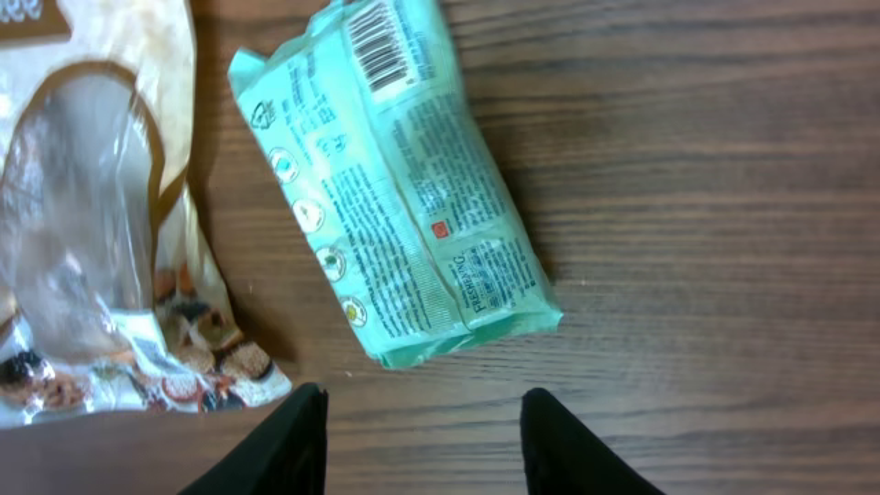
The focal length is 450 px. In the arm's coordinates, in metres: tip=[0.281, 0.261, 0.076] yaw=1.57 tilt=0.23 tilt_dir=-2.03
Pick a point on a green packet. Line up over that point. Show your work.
Green packet: at (352, 102)
Spot straight below the gripper: (472, 296)
Error right in the picture ~ -0.039 m
Error up in the picture ~ 0.061 m
Picture right, in the arm's axes = (cos(yaw), sin(yaw)) = (cos(1.57), sin(1.57)) = (0.001, 1.000)
Picture up, in the arm's axes = (-sin(yaw), cos(yaw)) = (-1.000, 0.001)
Move = error right * picture right + error up * picture up = -0.039 * (0.001, 1.000) + 0.061 * (-1.000, 0.001) = (-0.061, -0.039) m
Target = tip + move = (0.281, 0.261) + (-0.061, -0.039) = (0.220, 0.222) m
Distance to move = sqrt((-0.061)**2 + (-0.039)**2) = 0.072 m
Lined up to begin with (within 0.02 m)? 0.072 >= 0.02, so no
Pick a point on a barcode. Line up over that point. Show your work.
Barcode: at (374, 35)
Spot straight below the gripper: (472, 296)
Error right in the picture ~ -0.032 m
Error up in the picture ~ 0.080 m
Picture right, in the arm's axes = (cos(yaw), sin(yaw)) = (cos(1.57), sin(1.57)) = (0.001, 1.000)
Picture up, in the arm's axes = (-sin(yaw), cos(yaw)) = (-1.000, 0.001)
Move = error right * picture right + error up * picture up = -0.032 * (0.001, 1.000) + 0.080 * (-1.000, 0.001) = (-0.080, -0.032) m
Target = tip + move = (0.281, 0.261) + (-0.080, -0.032) = (0.201, 0.229) m
Distance to move = sqrt((-0.080)**2 + (-0.032)**2) = 0.086 m
Lined up to begin with (within 0.02 m)? 0.086 >= 0.02, so no
